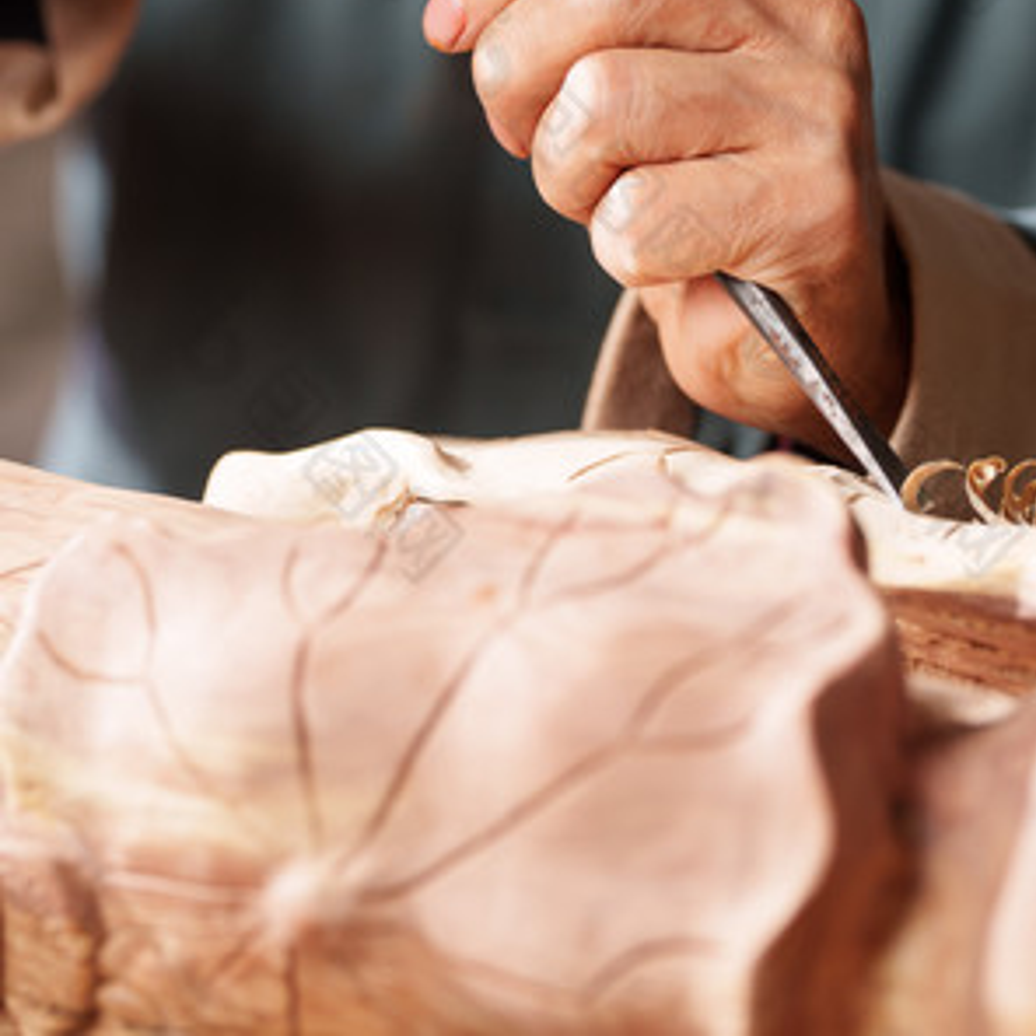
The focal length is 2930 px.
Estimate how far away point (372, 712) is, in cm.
50.1
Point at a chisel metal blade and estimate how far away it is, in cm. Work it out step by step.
Pixel: (817, 379)
Opposite edges: (733, 274), (897, 502)
Apparent span = sqrt((897 - 733)^2 + (502 - 274)^2) = 281 px
Physical span: about 5.9 cm
Depth = focal length * physical span / apparent span = 2930 * 5.9 / 281 = 61.5 cm
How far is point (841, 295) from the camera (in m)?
0.658
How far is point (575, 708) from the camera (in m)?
0.493
